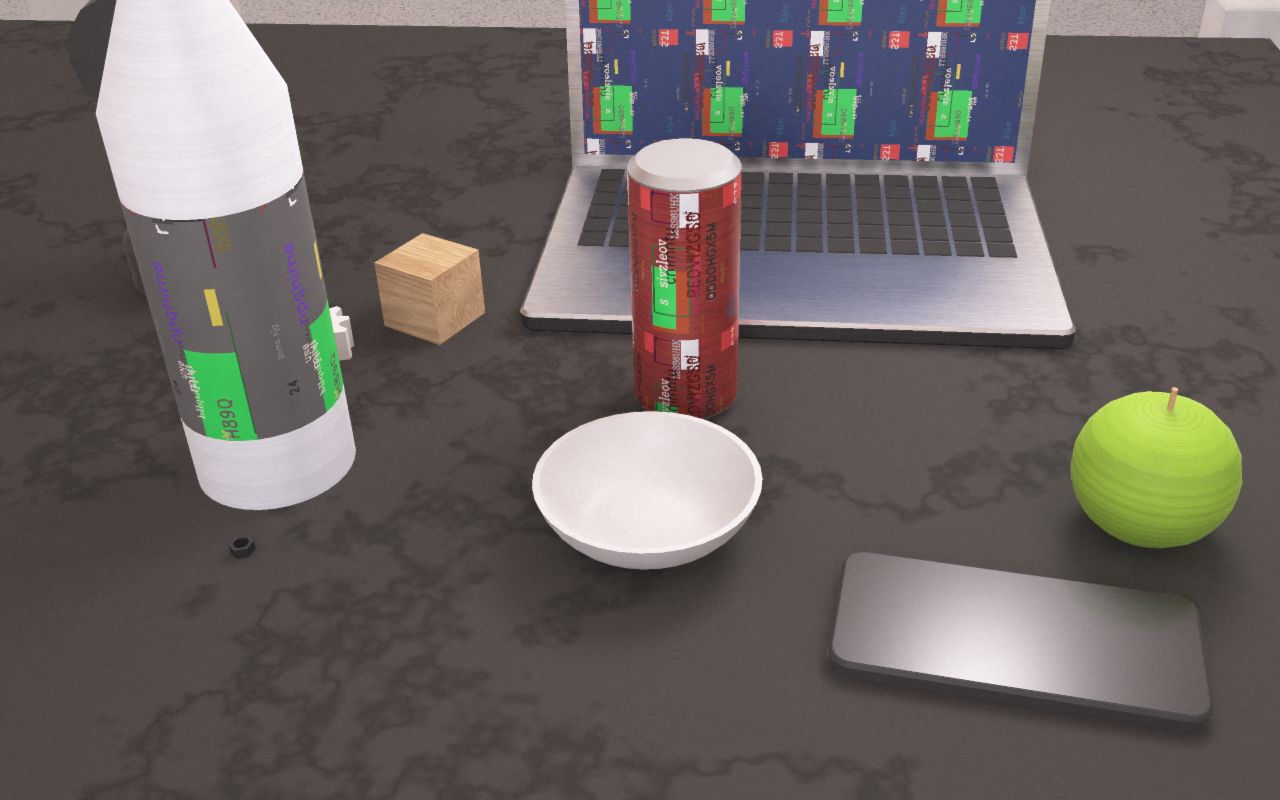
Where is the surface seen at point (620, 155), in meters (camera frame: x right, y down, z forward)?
(-0.013, -0.167, 0.876)

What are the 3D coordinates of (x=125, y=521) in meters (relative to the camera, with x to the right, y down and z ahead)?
(-0.239, 0.056, 0.594)

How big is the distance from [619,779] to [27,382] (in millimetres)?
425

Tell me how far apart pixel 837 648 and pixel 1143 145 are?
1.875ft

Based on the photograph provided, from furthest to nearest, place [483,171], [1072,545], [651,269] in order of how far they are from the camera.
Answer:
[483,171] → [651,269] → [1072,545]

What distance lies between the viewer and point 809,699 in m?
0.494

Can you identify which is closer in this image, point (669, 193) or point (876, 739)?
point (876, 739)

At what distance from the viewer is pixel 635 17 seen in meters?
0.829

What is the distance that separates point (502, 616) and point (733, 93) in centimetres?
44.3

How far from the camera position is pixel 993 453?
62.0 centimetres

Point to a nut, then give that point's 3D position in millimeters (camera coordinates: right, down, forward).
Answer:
[242,543], at (-179, 65, 576)

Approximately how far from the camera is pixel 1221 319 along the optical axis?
0.716m

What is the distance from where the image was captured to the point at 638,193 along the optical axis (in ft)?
1.914

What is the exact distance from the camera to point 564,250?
779mm

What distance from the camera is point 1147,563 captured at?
1.812 feet

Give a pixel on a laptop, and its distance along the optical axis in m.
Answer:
(830, 165), 0.863 m

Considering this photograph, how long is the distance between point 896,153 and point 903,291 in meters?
0.164

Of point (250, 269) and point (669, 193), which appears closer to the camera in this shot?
point (250, 269)

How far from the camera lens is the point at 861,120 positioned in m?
0.845
